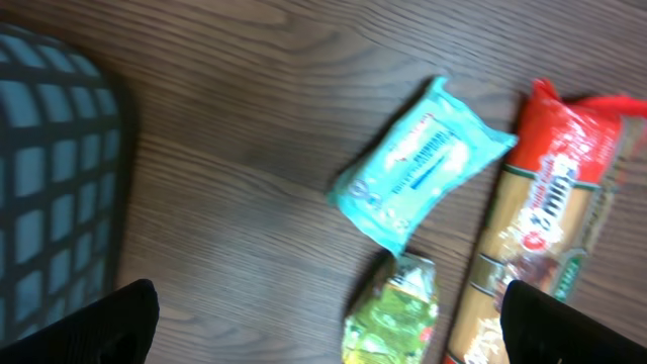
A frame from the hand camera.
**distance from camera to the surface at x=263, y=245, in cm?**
Depth: 29.5 cm.

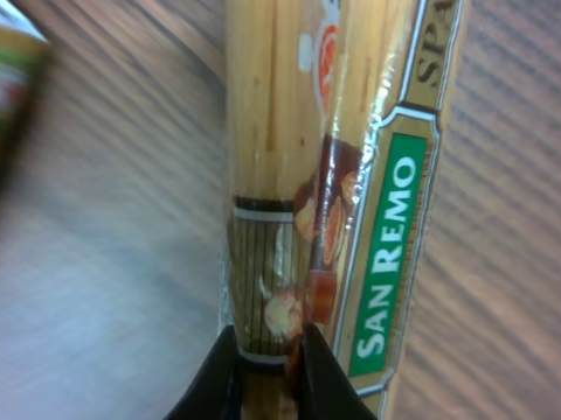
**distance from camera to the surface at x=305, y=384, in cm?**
Depth: 6.7 cm.

